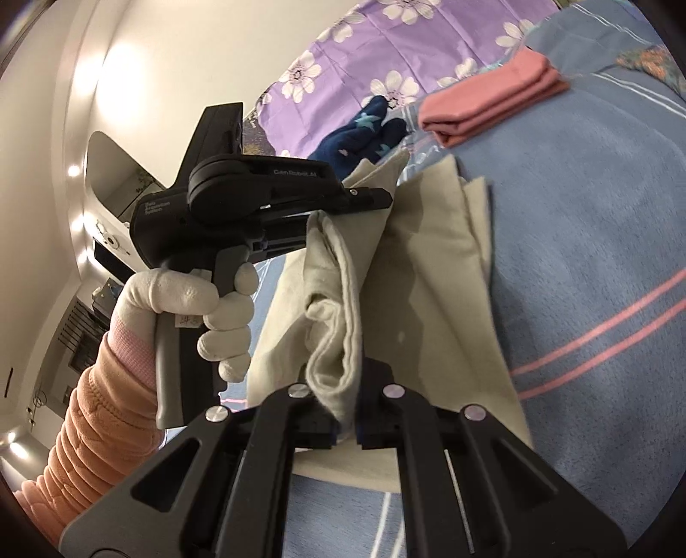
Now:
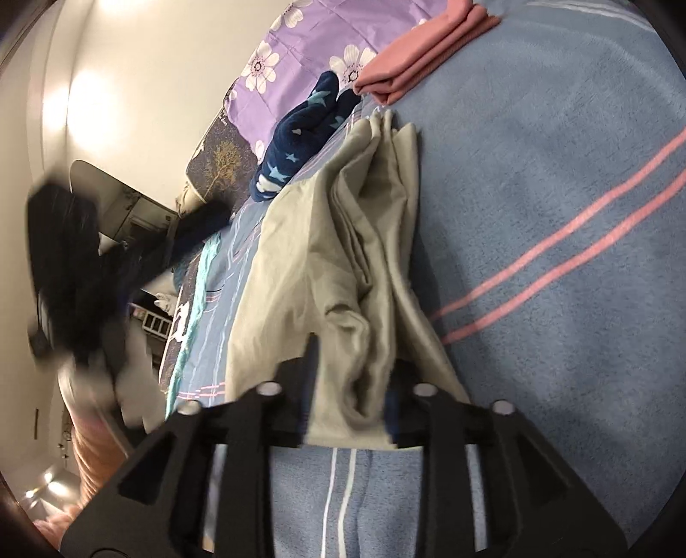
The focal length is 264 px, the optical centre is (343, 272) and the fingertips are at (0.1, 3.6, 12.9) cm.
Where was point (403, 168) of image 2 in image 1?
[476, 223]
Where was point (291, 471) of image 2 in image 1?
[328, 510]
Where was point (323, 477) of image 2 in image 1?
[371, 519]
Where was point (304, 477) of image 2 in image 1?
[344, 518]
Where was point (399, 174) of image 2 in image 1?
[472, 229]
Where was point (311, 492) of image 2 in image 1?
[354, 533]
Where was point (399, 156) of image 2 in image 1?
[471, 209]
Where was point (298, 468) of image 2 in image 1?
[337, 509]
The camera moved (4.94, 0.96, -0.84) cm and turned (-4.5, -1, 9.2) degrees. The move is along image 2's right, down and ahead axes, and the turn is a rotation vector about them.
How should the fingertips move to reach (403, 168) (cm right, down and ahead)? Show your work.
Same point in image 1: (476, 223)
Lens distortion: too large to triangulate
Estimated depth ~ 17.5 cm
Right of the camera ~ 4.3 cm
Down from the camera ~ -7.4 cm
From the fingertips = (right, down, depth) - fingertips = (4.3, -7.4, 17.5) - (0.1, 3.6, 12.9) = (4.2, -11.0, 4.6) cm
Would the fingertips close on that exact spot? no
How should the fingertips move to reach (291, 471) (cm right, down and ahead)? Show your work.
Same point in image 1: (328, 510)
Lens distortion: too large to triangulate
Estimated depth ~ 13.3 cm
Right of the camera ~ -3.4 cm
Down from the camera ~ 12.9 cm
From the fingertips = (right, down, depth) - fingertips = (-3.4, 12.9, 13.3) - (0.1, 3.6, 12.9) = (-3.5, 9.3, 0.4) cm
Would the fingertips close on that exact spot? no
